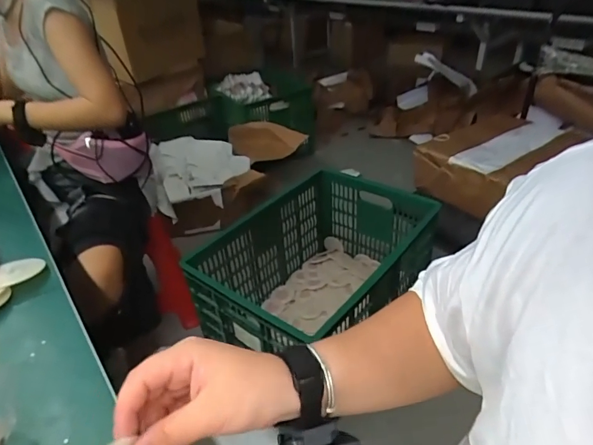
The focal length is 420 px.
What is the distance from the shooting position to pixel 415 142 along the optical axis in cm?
232.3

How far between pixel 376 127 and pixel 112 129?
6.129ft

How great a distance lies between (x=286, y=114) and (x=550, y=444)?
2.250 meters

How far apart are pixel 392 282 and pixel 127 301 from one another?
68.7cm

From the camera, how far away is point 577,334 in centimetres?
21.3

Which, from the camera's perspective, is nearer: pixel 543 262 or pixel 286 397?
pixel 543 262

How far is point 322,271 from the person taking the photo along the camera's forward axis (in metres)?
1.465

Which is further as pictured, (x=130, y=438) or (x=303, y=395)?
(x=303, y=395)

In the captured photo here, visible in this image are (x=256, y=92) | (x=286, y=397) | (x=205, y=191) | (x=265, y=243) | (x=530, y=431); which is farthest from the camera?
(x=256, y=92)

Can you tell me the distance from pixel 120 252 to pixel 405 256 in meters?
0.756

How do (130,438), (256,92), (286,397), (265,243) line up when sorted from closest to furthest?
1. (130,438)
2. (286,397)
3. (265,243)
4. (256,92)

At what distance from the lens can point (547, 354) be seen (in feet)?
0.748

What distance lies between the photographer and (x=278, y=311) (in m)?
1.413

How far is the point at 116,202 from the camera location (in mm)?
1090

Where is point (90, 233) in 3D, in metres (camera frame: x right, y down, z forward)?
(-0.494, 0.028, 1.004)

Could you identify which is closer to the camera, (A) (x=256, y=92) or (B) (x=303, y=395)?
(B) (x=303, y=395)

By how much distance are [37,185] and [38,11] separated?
0.475 meters

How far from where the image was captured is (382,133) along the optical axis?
2472mm

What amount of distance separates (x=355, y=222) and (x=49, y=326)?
1125 mm

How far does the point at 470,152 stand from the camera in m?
1.454

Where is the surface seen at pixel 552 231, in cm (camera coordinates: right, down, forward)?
(14.1, 0.5, 23.1)

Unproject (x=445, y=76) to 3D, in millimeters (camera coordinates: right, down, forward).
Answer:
(834, -821, 2348)

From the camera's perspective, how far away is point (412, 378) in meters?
0.404
